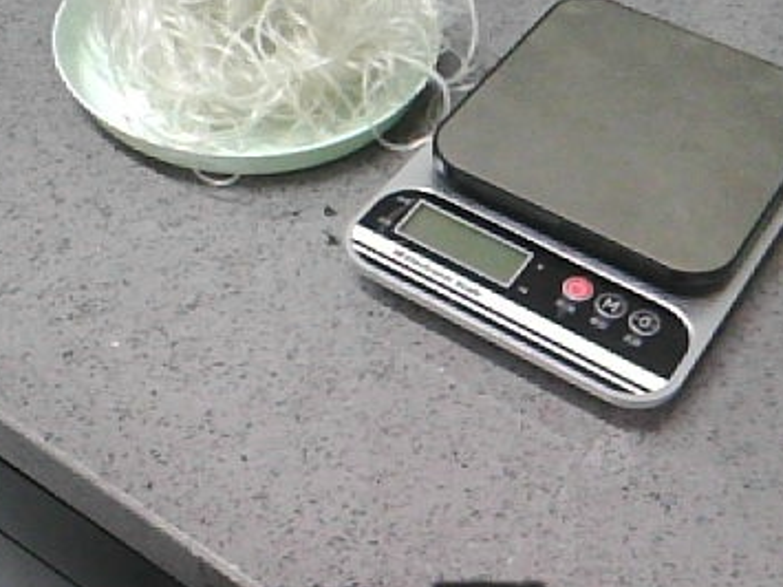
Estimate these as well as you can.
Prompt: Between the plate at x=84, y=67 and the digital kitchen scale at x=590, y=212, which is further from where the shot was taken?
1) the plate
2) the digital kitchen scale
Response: 1)

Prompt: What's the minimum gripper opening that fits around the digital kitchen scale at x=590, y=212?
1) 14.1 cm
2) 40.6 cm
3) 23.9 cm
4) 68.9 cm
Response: 1)

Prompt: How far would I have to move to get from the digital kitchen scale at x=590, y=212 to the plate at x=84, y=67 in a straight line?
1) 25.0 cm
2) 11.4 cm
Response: 1)

